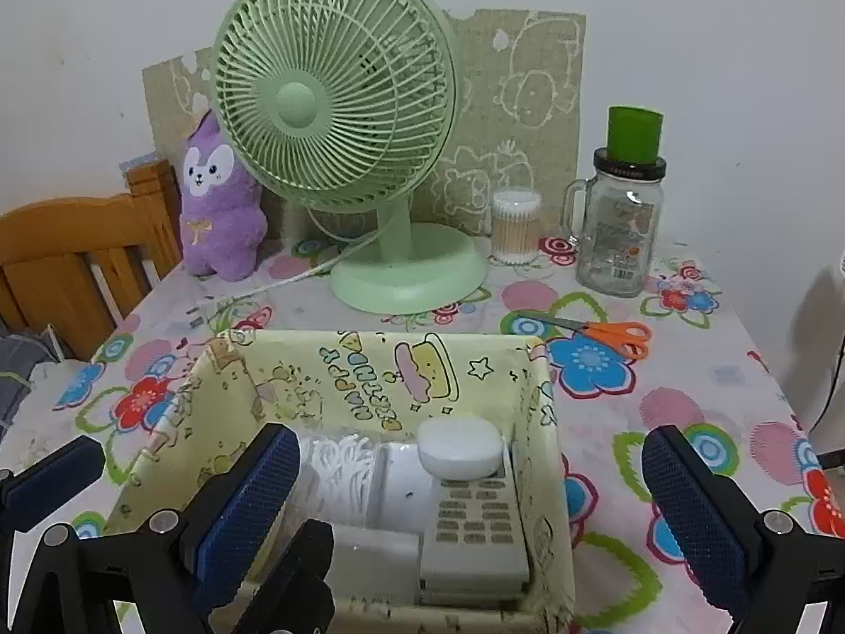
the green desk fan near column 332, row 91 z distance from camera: 26.3 cm.
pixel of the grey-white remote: column 473, row 530
